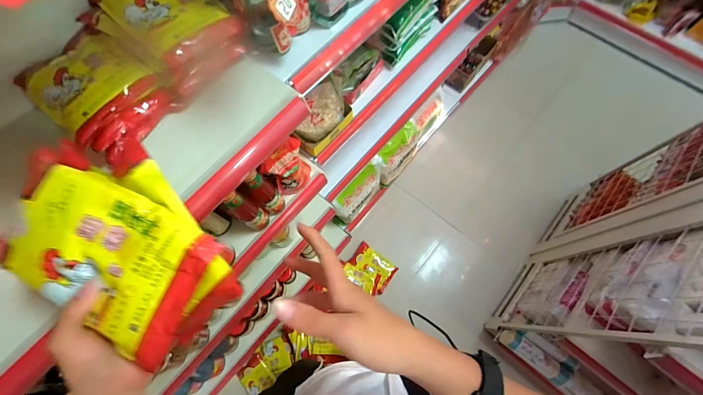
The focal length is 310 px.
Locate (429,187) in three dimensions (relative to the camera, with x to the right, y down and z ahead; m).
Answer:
(0.626, -0.081, 2.460)

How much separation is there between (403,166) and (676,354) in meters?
1.013

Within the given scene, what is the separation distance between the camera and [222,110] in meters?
0.518

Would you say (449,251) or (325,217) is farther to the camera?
(449,251)

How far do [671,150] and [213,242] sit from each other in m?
1.481

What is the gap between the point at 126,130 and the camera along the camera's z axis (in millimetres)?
453

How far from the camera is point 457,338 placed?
4.611 feet

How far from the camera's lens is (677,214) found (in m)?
0.817

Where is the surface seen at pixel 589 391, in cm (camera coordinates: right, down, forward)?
(86.6, 70.8, 112.0)

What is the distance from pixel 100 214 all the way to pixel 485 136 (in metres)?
2.110

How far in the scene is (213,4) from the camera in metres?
0.491

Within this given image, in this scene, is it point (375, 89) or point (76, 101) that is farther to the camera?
point (375, 89)

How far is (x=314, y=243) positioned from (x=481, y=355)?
0.183 meters

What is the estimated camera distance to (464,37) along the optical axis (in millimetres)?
1431

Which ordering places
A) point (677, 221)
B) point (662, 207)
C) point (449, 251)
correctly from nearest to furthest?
point (677, 221), point (662, 207), point (449, 251)

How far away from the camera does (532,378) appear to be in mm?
1205

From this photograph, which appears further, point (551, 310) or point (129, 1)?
point (551, 310)

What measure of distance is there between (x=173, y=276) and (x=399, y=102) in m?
1.169

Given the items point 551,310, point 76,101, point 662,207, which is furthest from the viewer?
point 551,310

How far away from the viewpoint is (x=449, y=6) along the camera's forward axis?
38.99 inches

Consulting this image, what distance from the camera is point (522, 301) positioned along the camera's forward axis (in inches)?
48.68

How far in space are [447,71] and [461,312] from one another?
1.111m

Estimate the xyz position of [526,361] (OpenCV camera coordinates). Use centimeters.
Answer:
(67.6, 63.4, 118.8)
